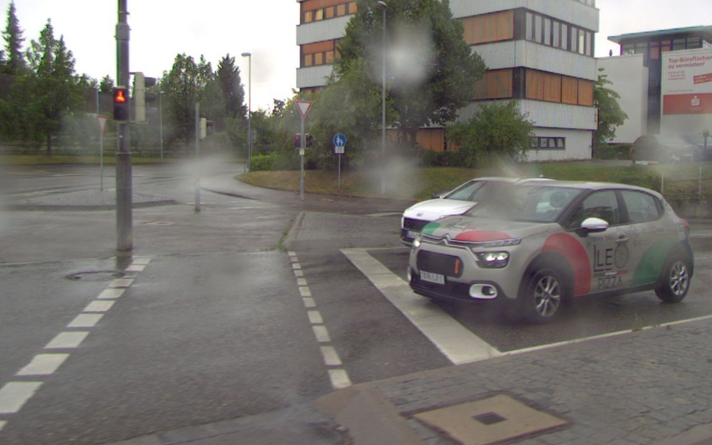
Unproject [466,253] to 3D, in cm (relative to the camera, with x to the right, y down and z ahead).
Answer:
(114, 30, 652)

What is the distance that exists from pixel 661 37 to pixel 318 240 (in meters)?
61.7

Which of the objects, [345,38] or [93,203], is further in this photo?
[345,38]

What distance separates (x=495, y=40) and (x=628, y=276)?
29.8 meters

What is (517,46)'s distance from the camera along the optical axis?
112 feet

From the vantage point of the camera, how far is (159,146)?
256 feet

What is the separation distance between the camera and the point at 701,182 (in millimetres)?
27796

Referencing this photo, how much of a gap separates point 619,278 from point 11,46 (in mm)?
63958

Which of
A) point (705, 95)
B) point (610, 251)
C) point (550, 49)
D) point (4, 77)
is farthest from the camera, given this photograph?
point (705, 95)

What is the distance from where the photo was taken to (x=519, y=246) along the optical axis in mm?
6459

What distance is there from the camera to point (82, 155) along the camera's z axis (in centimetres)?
5656

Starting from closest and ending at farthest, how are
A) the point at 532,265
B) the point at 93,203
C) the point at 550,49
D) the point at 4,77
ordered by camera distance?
the point at 532,265 → the point at 93,203 → the point at 550,49 → the point at 4,77

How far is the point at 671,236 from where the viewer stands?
26.2ft

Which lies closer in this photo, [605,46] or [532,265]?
[532,265]

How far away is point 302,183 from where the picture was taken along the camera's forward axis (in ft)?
93.7

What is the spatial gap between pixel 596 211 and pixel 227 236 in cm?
734

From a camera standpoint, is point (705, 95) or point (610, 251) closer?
point (610, 251)

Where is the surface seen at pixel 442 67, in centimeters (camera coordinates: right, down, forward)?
(426, -735, 3006)

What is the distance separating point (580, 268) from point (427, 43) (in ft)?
78.8

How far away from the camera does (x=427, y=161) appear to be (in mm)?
30193

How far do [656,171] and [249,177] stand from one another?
19.6 m

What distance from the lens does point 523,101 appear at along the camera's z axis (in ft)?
115

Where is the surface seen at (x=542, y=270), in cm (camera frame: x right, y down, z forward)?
(195, 47, 661)
